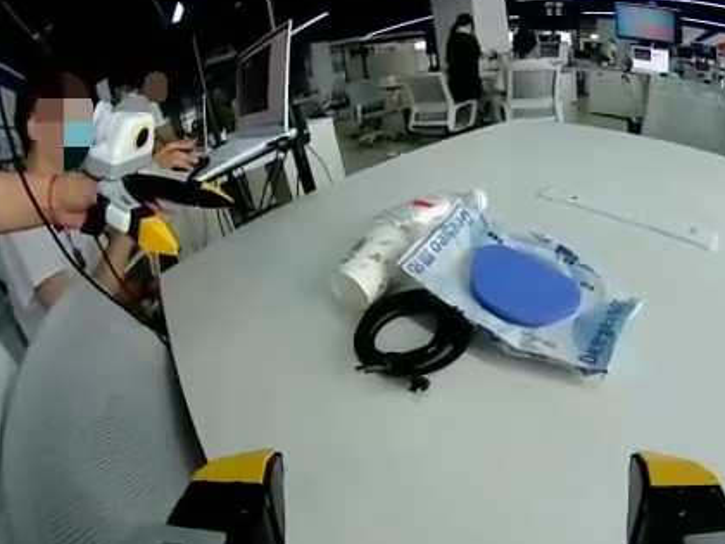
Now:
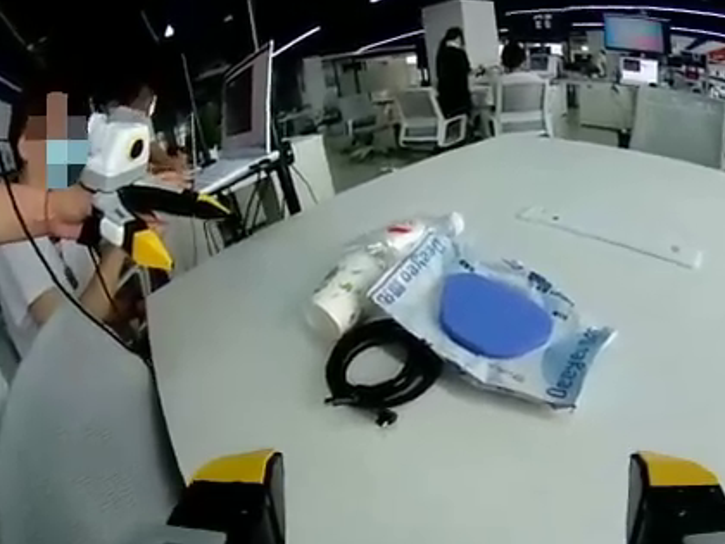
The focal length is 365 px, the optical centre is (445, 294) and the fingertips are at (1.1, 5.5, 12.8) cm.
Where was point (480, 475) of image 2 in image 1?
[515, 440]
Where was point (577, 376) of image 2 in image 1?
[607, 343]
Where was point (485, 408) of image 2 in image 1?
[518, 374]
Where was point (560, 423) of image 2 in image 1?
[591, 390]
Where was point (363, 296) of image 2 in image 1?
[392, 265]
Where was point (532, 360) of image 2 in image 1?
[562, 328]
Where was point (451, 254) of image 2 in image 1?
[479, 226]
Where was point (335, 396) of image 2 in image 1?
[366, 364]
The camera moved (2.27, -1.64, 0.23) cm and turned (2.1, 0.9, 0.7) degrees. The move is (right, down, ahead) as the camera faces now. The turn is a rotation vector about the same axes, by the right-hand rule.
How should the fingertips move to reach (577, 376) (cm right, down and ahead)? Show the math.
Same point in image 1: (607, 343)
Lens distortion: too large to triangulate
Depth by eye ≈ 27.0 cm
Right of the camera ≈ 10.4 cm
Down from the camera ≈ 6.4 cm
From the fingertips = (right, down, depth) - fingertips = (10.4, 6.4, 27.0) - (1.1, 5.5, 12.8) = (9.3, 0.9, 14.2) cm
Between the fingers? no
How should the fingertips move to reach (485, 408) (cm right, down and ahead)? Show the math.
Same point in image 1: (518, 374)
Lens distortion: small
With the camera's turn undone = (518, 374) rotated by (-2.1, -0.9, -0.7) degrees = (514, 387)
Parallax in x = 514 - 485 = 29 px
Pixels from centre = 514 - 445 = 69 px
Depth = (focal length × move right - pixels from centre × move ahead) / parallax = (365 × 2.27 - 69 × 0.23) / 29 = (828.55 - 15.87) / 29 = 812.68 / 29 = 28.0 cm
Right of the camera ≈ 3.2 cm
Down from the camera ≈ 9.1 cm
From the fingertips = (right, down, depth) - fingertips = (3.2, 9.1, 28.0) - (1.1, 5.5, 12.8) = (2.1, 3.6, 15.2) cm
Between the fingers? no
